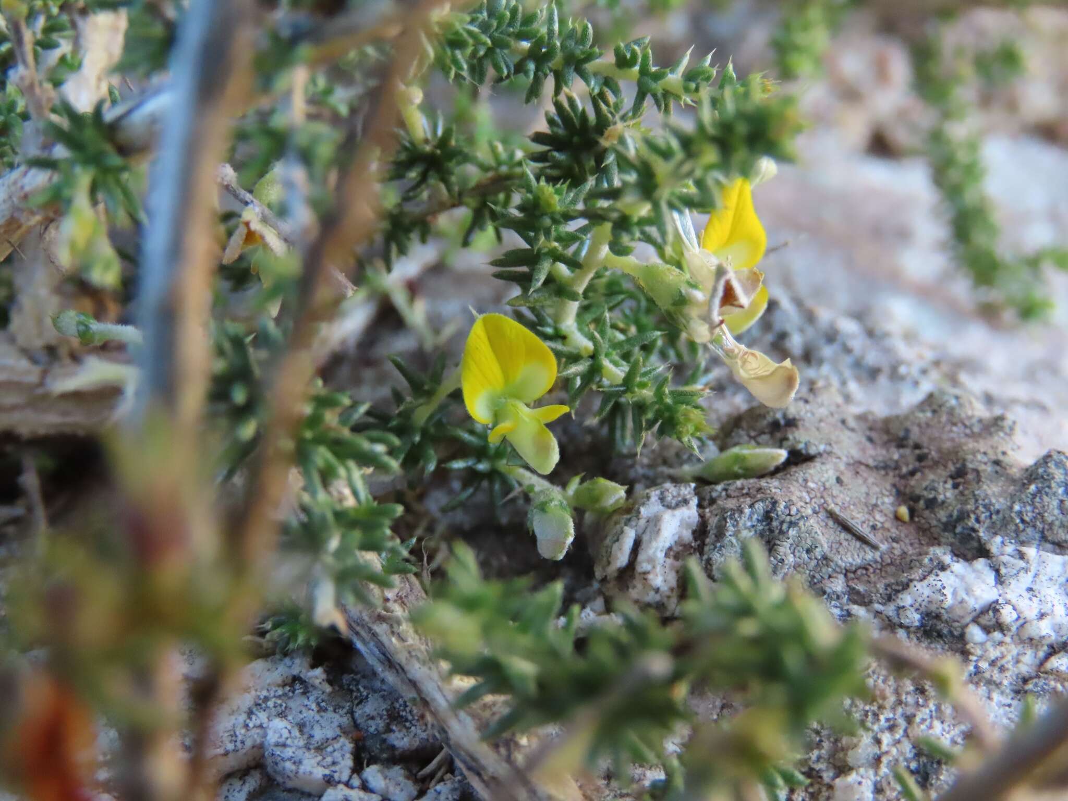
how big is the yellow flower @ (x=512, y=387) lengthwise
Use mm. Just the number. 12
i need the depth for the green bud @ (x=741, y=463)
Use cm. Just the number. 9.8
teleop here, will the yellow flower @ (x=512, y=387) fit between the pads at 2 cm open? yes
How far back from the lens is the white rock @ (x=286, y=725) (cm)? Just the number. 9.0
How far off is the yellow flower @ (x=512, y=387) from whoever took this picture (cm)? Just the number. 9.2
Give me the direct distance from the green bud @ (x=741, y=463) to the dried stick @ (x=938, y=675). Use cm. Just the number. 2.9
